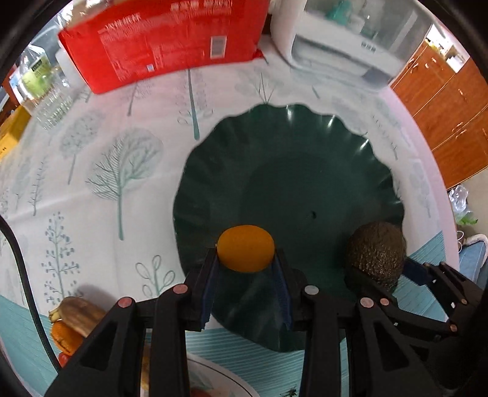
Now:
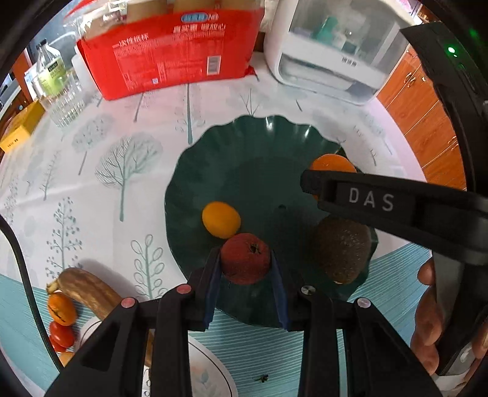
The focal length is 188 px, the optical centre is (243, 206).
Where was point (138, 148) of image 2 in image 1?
[134, 148]
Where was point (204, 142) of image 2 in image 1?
[216, 137]
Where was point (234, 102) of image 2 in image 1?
[244, 88]
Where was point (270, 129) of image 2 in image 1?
[290, 120]
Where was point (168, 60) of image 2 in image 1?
[164, 43]
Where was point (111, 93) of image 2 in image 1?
[100, 86]
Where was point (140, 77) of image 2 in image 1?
[132, 64]
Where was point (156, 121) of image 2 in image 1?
[153, 113]
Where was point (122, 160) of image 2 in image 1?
[116, 164]
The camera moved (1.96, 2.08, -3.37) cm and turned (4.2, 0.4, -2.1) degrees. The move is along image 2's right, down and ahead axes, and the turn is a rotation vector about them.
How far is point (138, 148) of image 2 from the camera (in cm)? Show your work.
Same point in image 1: (134, 148)
Lens distortion: too large to triangulate
Depth ≈ 21.2 cm
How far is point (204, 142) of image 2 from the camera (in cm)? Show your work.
Same point in image 1: (216, 137)
Lens distortion: small
With the camera's turn undone = (216, 137) rotated by (-4.2, -0.4, 2.1) degrees = (218, 151)
Parallax in x = 218 − 204 = 14 px
Pixels from centre = 218 − 243 = -25 px
Depth = (focal length × move right − pixels from centre × move ahead) / parallax = (188 × 1.96 − (-25) × (-3.37)) / 14 = (368.48 − 84.25) / 14 = 284.23 / 14 = 20.3 cm
